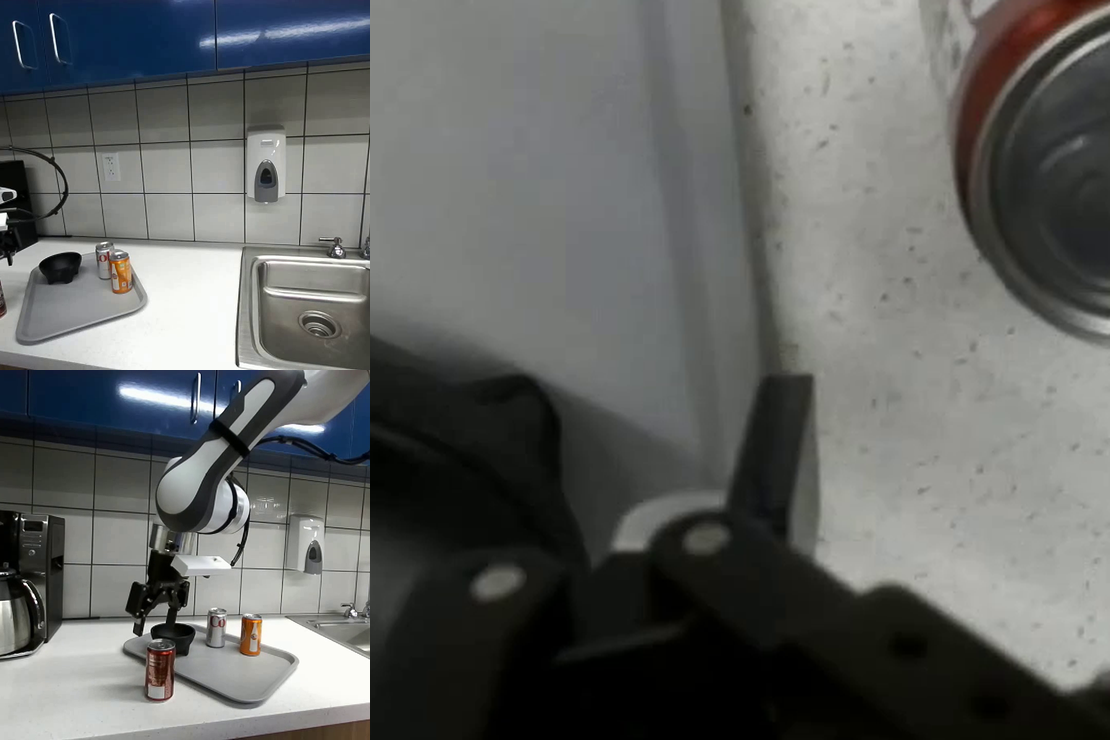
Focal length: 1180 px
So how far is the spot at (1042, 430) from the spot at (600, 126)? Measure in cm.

13.6 centimeters

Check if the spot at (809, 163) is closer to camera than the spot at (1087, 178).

Nope

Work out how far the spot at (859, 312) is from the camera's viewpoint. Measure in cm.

28.8 centimeters

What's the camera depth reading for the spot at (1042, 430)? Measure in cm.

30.3 centimeters

